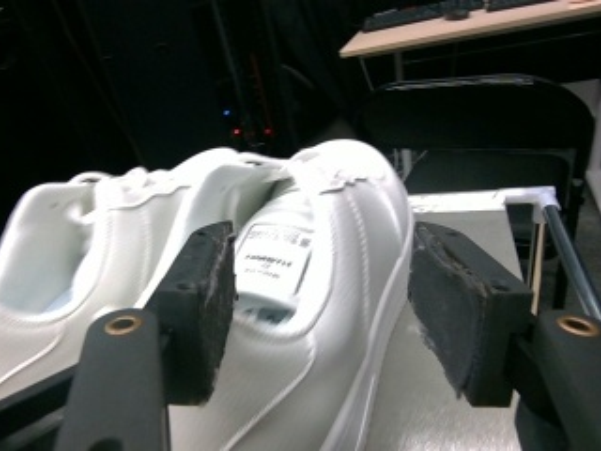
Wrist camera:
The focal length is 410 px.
Determine whether the black chair at (472, 113) or the spot at pixel (235, 339) is closer to the camera.
the spot at pixel (235, 339)

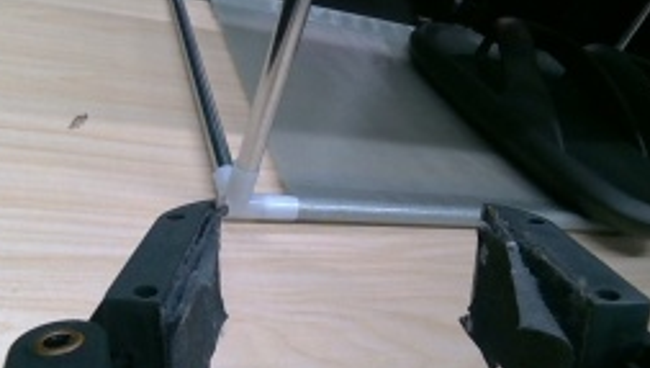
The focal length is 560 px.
Determine whether the spot at pixel (327, 14) or the spot at pixel (34, 178) is closer to the camera.
the spot at pixel (34, 178)

